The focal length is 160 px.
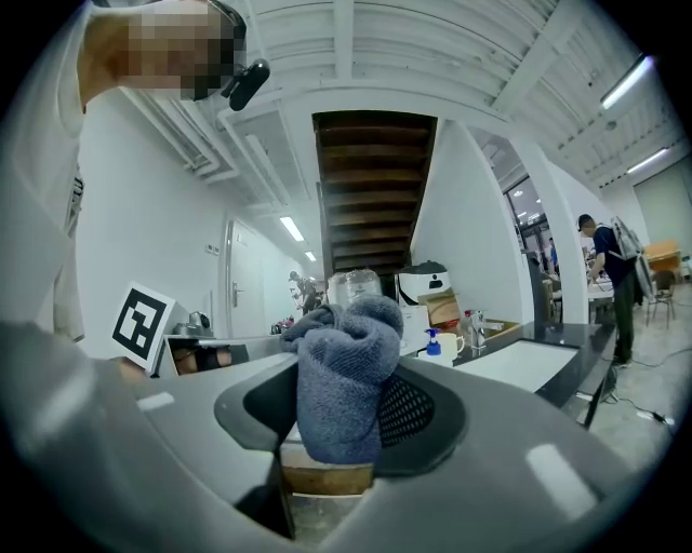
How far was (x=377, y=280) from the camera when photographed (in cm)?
165.6

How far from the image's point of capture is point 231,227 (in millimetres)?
1907

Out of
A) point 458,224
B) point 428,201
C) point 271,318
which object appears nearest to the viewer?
point 458,224

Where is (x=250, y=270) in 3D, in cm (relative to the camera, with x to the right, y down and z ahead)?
(-142.8, -2.8, 232.5)

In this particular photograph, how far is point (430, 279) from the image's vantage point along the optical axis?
1491 millimetres

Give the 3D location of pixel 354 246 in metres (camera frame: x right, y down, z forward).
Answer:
(0.170, -0.392, 2.466)

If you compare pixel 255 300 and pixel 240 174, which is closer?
pixel 240 174

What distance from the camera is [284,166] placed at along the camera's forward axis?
182.7cm

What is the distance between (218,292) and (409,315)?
201.5cm

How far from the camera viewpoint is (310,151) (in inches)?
57.87

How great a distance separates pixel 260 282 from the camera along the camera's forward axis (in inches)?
101.87

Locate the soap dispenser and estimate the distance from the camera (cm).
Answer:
(433, 341), 31.5 cm

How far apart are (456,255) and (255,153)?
2344 mm

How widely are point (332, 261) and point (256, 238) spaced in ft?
4.552

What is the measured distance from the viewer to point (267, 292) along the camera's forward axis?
2831 mm

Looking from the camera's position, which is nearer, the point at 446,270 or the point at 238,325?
the point at 446,270

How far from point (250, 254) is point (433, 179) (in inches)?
108.96

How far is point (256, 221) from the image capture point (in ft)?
8.598
